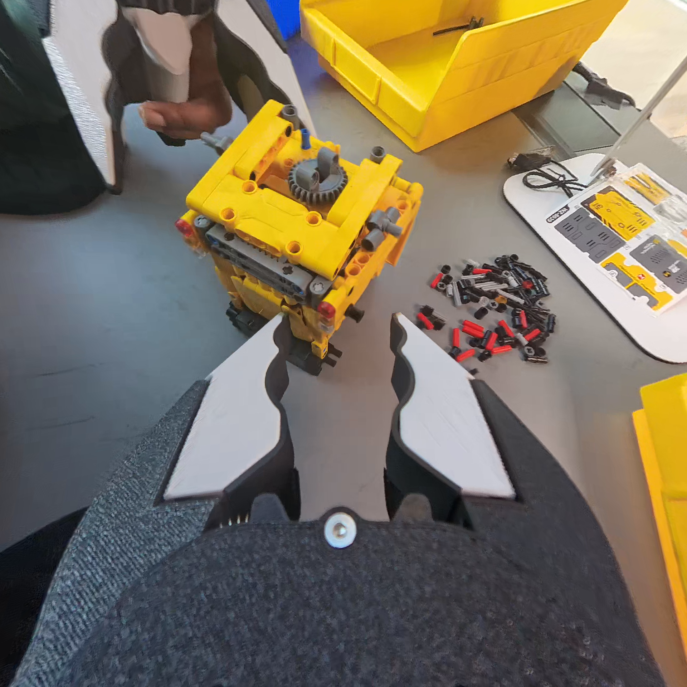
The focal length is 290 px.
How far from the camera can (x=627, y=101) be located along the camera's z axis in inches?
15.41

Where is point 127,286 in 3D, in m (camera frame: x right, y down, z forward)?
(-0.168, -0.044, 0.225)

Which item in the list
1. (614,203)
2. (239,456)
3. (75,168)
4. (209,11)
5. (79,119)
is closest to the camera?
(239,456)

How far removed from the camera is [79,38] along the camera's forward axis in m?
0.131

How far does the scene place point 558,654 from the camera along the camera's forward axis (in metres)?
0.039

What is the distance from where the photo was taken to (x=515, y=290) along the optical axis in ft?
0.804

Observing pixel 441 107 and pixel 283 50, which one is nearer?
pixel 283 50

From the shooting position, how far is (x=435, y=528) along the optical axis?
5.2 centimetres

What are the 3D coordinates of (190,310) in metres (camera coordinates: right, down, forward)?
(-0.117, -0.025, 0.220)

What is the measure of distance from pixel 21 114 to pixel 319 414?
1.143 feet

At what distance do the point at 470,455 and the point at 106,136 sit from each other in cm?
19.5

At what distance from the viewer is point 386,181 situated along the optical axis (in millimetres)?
135

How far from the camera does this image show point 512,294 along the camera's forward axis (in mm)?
243

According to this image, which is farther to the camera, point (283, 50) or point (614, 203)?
point (614, 203)

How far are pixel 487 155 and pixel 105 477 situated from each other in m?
0.447

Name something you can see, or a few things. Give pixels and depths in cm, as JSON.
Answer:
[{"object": "sticker sheet", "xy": [613, 238], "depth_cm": 26.7}, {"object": "grey gear", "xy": [318, 178], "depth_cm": 13.3}]

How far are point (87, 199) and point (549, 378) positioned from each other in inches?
16.19

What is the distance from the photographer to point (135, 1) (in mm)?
150
